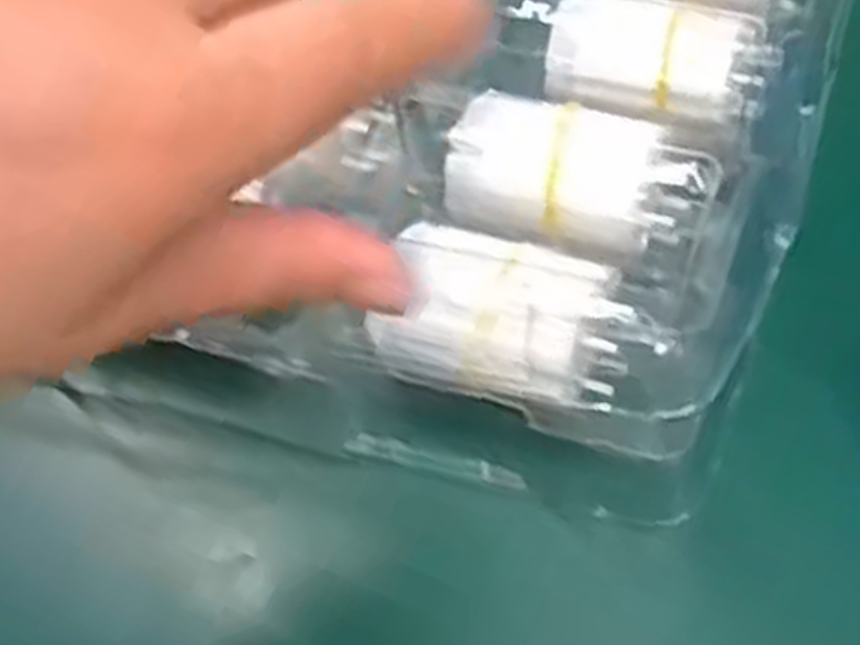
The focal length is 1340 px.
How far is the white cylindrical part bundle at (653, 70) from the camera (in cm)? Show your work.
Opposite edges: (507, 29), (765, 82)
Actual span ≈ 7.7 cm
Span in pixels = sqrt((765 - 507)^2 + (82 - 29)^2) = 263 px
Distance from the camera = focal length * actual span / span in pixels = 1340 * 7.7 / 263 = 39.2 cm
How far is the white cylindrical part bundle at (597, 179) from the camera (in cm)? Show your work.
Opposite edges: (446, 143), (710, 209)
Actual span ≈ 7.5 cm
Span in pixels = sqrt((710 - 446)^2 + (209 - 143)^2) = 272 px
Distance from the camera = focal length * actual span / span in pixels = 1340 * 7.5 / 272 = 36.9 cm
